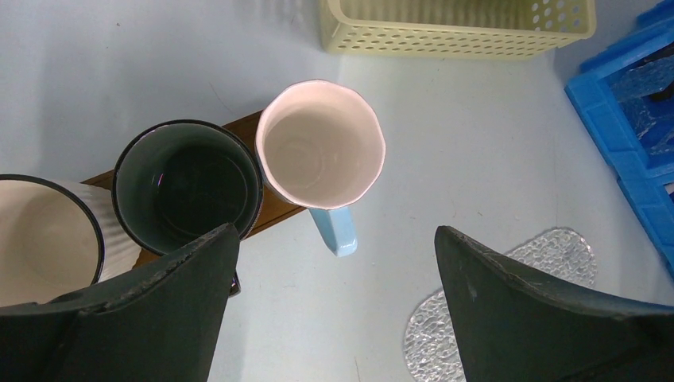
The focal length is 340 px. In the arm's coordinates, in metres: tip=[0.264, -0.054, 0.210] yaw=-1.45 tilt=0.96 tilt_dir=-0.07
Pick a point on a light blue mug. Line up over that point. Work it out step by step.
Light blue mug: pixel (319, 138)
Where the gripper would land: (283, 222)
Offset right in the picture ≈ 0.025 m
Offset up in the picture ≈ 0.076 m
Picture right, in the arm's axes = (cos(yaw), sin(yaw)) = (cos(-1.45), sin(-1.45)) = (0.121, -0.993)
Picture up, in the arm's axes = (-sin(yaw), cos(yaw)) = (0.993, 0.121)
Move = offset right · picture right + offset up · picture up = 0.025 · (0.121, -0.993) + 0.076 · (0.993, 0.121) = (0.078, -0.016) m
New position = tip + move = (0.264, -0.054) + (0.078, -0.016) = (0.342, -0.070) m
Distance to move = √(0.078² + (-0.016)²) = 0.080 m
Already lined up (within 0.02 m)? 0.080 ≥ 0.02, so no
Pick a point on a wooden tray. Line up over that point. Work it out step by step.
Wooden tray: pixel (276, 210)
Where the gripper would land: (283, 222)
Offset right in the picture ≈ -0.009 m
Offset up in the picture ≈ 0.012 m
Picture right, in the arm's axes = (cos(yaw), sin(yaw)) = (cos(-1.45), sin(-1.45)) = (0.121, -0.993)
Picture up, in the arm's axes = (-sin(yaw), cos(yaw)) = (0.993, 0.121)
Move = offset right · picture right + offset up · picture up = -0.009 · (0.121, -0.993) + 0.012 · (0.993, 0.121) = (0.011, 0.010) m
New position = tip + move = (0.264, -0.054) + (0.011, 0.010) = (0.275, -0.044) m
Distance to move = √(0.011² + 0.010²) = 0.015 m
Already lined up (within 0.02 m)? 0.015 < 0.02, so yes
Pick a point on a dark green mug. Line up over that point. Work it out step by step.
Dark green mug: pixel (188, 174)
Where the gripper would land: (283, 222)
Offset right in the picture ≈ -0.084 m
Offset up in the picture ≈ 0.042 m
Picture right, in the arm's axes = (cos(yaw), sin(yaw)) = (cos(-1.45), sin(-1.45)) = (0.121, -0.993)
Picture up, in the arm's axes = (-sin(yaw), cos(yaw)) = (0.993, 0.121)
Move = offset right · picture right + offset up · picture up = -0.084 · (0.121, -0.993) + 0.042 · (0.993, 0.121) = (0.032, 0.088) m
New position = tip + move = (0.264, -0.054) + (0.032, 0.088) = (0.296, 0.034) m
Distance to move = √(0.032² + 0.088²) = 0.094 m
Already lined up (within 0.02 m)? 0.094 ≥ 0.02, so no
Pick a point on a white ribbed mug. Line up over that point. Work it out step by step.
White ribbed mug: pixel (68, 248)
Where the gripper would land: (283, 222)
Offset right in the picture ≈ -0.172 m
Offset up in the picture ≈ -0.018 m
Picture right, in the arm's axes = (cos(yaw), sin(yaw)) = (cos(-1.45), sin(-1.45)) = (0.121, -0.993)
Picture up, in the arm's axes = (-sin(yaw), cos(yaw)) = (0.993, 0.121)
Move = offset right · picture right + offset up · picture up = -0.172 · (0.121, -0.993) + (-0.018) · (0.993, 0.121) = (-0.039, 0.169) m
New position = tip + move = (0.264, -0.054) + (-0.039, 0.169) = (0.225, 0.115) m
Distance to move = √((-0.039)² + 0.169²) = 0.173 m
Already lined up (within 0.02 m)? 0.173 ≥ 0.02, so no
